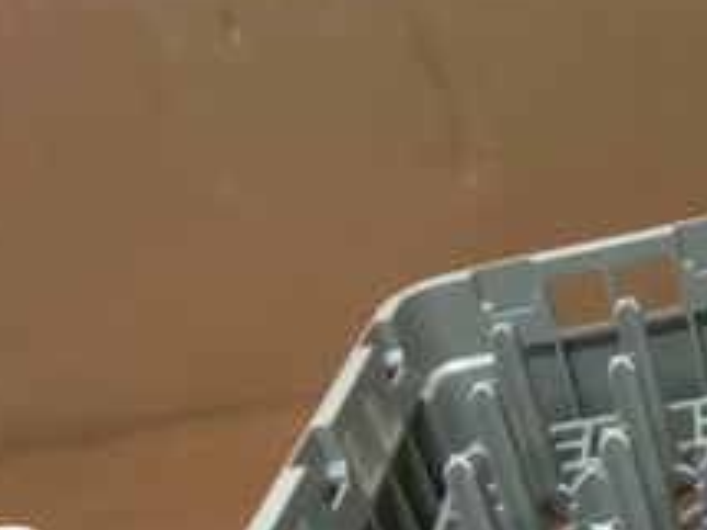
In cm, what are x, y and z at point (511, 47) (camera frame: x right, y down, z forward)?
(8.6, -11.4, 57.5)

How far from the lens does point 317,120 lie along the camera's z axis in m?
0.626

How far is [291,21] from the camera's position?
0.610 metres

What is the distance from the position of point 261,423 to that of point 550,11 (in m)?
0.307

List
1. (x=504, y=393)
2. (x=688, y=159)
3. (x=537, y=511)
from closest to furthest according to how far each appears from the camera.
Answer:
(x=537, y=511) → (x=504, y=393) → (x=688, y=159)

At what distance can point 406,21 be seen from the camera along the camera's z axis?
0.589m

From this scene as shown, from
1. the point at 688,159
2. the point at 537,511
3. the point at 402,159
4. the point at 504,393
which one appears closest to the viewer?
the point at 537,511

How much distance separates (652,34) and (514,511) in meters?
0.270

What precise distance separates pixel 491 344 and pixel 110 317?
318mm

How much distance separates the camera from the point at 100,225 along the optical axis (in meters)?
0.699

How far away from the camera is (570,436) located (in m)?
0.489

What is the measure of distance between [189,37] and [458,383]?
26.6 centimetres

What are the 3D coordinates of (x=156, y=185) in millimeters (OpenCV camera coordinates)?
(-113, -45, 676)

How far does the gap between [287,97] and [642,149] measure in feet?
0.656

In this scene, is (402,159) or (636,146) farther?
(402,159)

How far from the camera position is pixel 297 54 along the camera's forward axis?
615 millimetres

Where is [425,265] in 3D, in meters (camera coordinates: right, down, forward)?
(0.045, 0.001, 0.639)

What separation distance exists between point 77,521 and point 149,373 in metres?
0.120

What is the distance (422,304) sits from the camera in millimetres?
491

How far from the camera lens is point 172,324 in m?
0.711

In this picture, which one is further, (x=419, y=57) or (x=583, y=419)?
(x=419, y=57)

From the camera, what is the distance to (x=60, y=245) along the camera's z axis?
714 mm
